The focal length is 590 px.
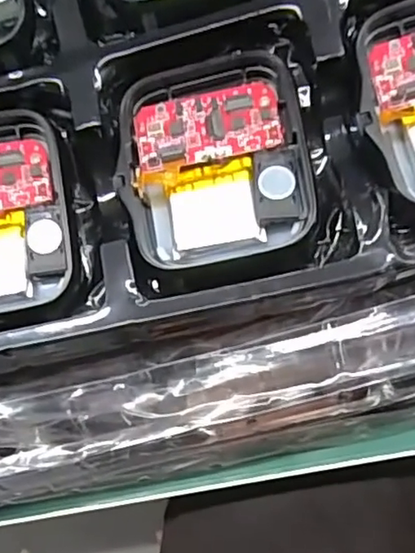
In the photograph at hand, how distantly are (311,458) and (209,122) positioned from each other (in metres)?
0.13

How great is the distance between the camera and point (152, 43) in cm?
13.1

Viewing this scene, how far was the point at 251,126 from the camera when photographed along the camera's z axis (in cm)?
12.7

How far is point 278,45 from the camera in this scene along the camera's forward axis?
132 mm

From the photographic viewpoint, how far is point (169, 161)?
12.7 cm

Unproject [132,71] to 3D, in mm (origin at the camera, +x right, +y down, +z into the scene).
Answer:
(-16, -43, 130)

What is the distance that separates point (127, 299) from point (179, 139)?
37mm

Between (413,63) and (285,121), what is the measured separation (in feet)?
0.09

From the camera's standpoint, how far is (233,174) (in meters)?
0.13

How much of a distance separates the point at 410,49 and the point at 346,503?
0.22 meters

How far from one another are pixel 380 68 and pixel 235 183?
36mm

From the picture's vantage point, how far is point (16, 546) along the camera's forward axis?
881mm

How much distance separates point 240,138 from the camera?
12.7 cm

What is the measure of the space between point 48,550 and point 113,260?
35.81 inches

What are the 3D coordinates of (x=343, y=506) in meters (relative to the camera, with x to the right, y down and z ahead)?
(0.066, 0.111, 0.275)

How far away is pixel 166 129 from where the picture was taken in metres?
0.13

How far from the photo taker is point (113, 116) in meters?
0.13

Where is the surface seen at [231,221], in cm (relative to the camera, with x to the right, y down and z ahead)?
(0.5, -1.1, 12.4)
